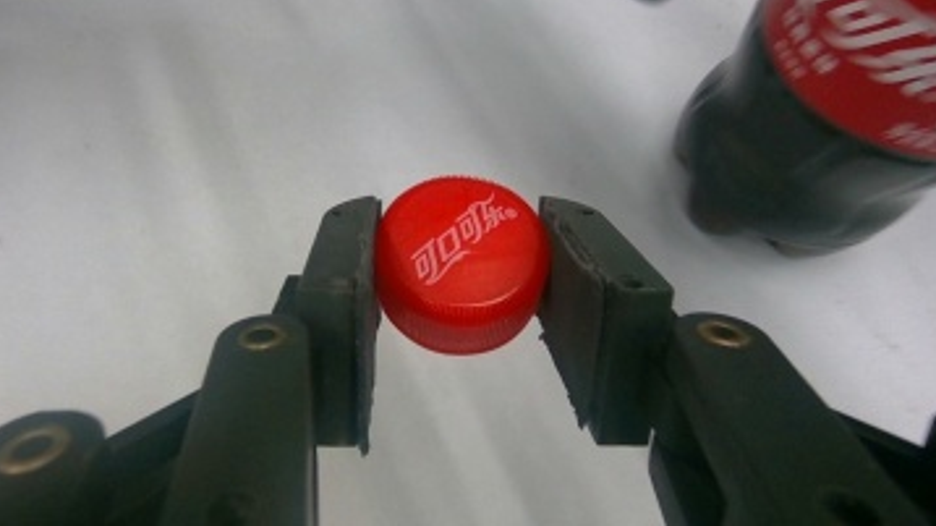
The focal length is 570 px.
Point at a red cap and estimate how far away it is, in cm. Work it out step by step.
Pixel: (461, 260)
Edges: (462, 176), (462, 354)
Size in the image = 354 - 176 = 178 px
True size: about 2.8 cm
Distance from the camera = focal length * true size / size in the image = 570 * 2.8 / 178 = 9.0 cm
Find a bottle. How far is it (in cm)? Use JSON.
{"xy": [835, 95], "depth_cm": 11.5}
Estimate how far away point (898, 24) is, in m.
0.100
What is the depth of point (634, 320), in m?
0.072
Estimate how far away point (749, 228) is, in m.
0.161
